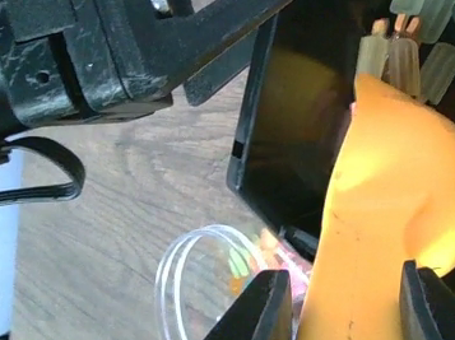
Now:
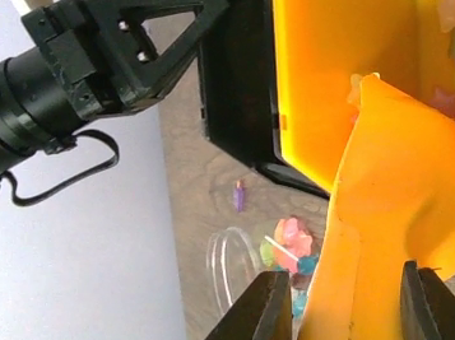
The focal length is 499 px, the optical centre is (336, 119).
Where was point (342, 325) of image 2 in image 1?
moved
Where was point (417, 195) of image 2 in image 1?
moved
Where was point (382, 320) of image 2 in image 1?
moved
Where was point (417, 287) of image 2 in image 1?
on the gripper
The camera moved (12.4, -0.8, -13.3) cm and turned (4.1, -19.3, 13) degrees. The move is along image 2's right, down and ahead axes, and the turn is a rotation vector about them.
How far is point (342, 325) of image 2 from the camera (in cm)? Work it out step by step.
Match in image 1: it moved, so can't triangulate
Depth by eye ≈ 9.1 cm
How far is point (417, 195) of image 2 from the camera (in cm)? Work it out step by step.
Match in image 1: it moved, so can't triangulate
Depth by eye ≈ 13.2 cm
